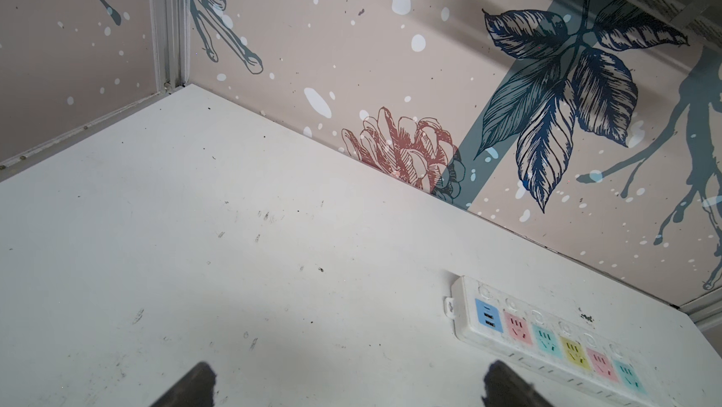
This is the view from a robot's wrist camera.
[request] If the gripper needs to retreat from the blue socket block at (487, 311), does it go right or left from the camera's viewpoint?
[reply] Left
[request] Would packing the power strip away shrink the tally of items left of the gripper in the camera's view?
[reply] No
